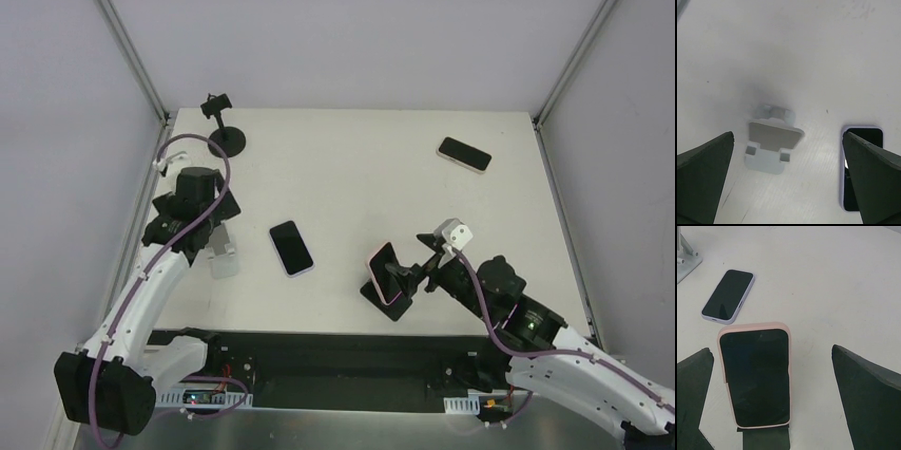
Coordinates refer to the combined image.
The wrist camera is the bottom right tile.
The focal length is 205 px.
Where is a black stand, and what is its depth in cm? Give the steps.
Position in the image: (762, 439)
Edge pixels: (742, 440), (789, 437)
Size in pixels = sqrt((789 - 742)^2 + (440 - 437)^2) = 47 px
Real size ≈ 7.0 cm
Distance from the camera = focal length * real size / size in pixels = 205 * 7.0 / 47 = 30.5 cm
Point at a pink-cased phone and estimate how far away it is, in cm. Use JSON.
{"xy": [756, 374], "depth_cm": 22.3}
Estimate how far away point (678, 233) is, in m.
0.442
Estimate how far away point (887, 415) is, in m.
0.077
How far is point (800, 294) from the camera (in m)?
0.464
